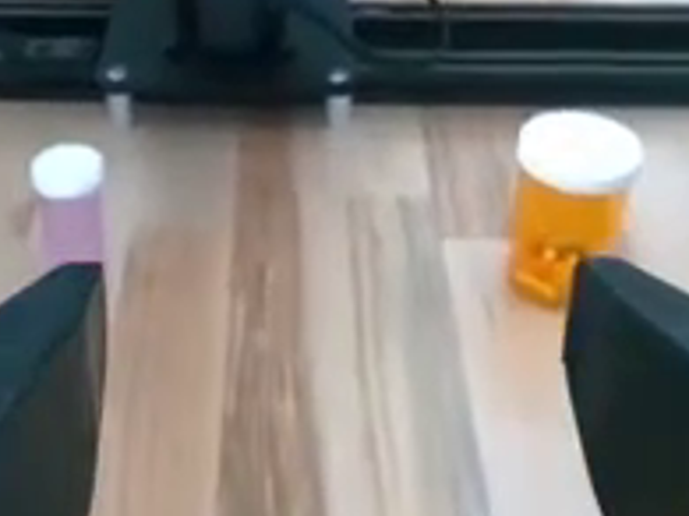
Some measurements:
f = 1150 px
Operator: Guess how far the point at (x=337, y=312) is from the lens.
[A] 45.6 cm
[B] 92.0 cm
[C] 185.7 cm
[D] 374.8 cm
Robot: [A]
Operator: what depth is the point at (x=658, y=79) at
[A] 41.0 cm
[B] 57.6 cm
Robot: [B]
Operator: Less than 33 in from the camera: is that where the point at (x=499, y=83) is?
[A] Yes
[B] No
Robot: [A]
